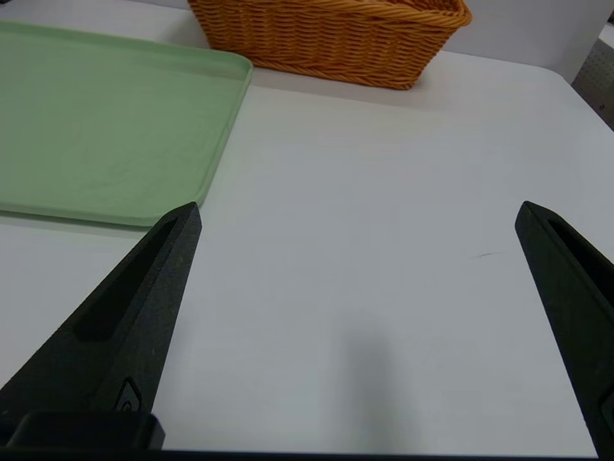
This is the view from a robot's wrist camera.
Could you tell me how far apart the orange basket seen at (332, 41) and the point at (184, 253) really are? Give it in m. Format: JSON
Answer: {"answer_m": 0.366}
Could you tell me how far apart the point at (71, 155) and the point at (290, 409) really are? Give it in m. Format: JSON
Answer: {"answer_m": 0.237}
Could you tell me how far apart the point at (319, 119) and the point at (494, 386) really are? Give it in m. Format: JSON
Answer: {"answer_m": 0.269}
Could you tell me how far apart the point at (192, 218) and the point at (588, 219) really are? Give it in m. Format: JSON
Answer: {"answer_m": 0.324}
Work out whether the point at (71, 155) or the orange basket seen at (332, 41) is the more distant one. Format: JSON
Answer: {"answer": "orange basket seen at (332, 41)"}
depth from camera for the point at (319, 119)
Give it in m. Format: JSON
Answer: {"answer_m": 0.385}
